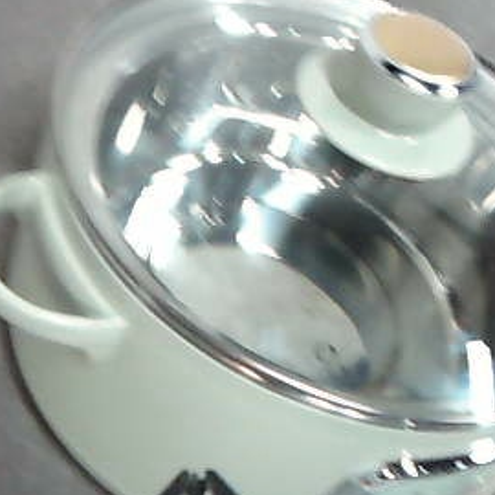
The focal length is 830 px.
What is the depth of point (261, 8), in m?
0.382
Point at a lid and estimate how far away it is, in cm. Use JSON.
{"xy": [299, 270], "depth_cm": 45.3}
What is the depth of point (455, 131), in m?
0.296
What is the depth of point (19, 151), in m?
0.476
